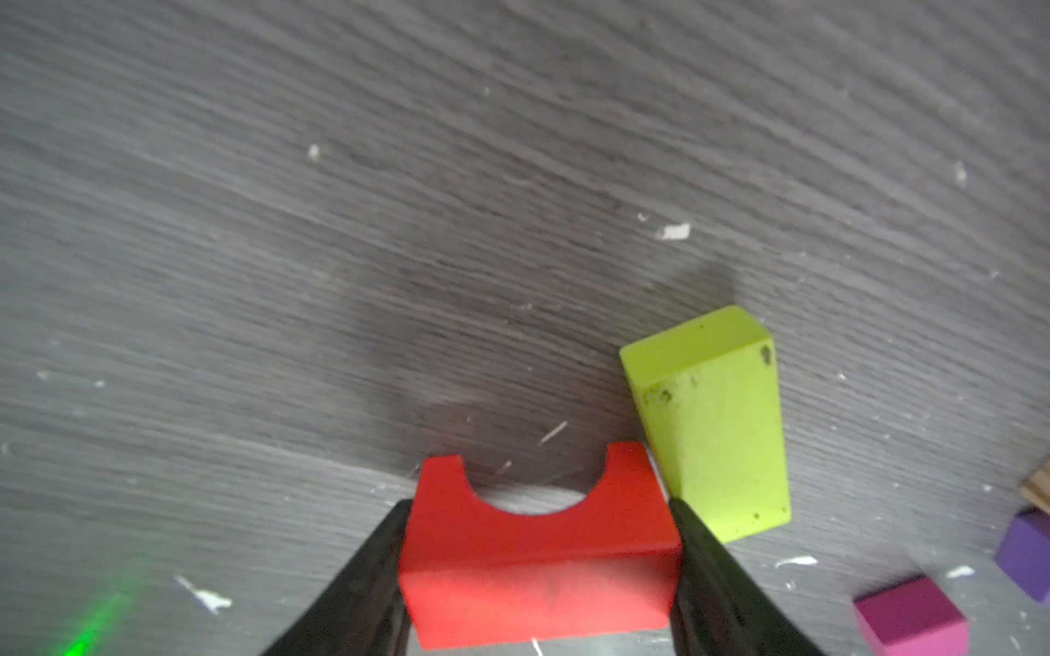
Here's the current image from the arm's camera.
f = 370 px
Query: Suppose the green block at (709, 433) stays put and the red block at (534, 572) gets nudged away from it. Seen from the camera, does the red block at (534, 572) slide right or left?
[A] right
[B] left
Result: B
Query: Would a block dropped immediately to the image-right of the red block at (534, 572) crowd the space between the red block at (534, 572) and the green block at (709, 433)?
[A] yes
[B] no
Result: A
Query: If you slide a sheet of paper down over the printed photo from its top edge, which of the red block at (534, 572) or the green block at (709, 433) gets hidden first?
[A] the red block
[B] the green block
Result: B
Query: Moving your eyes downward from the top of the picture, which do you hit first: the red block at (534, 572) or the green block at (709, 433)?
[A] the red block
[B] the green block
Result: B
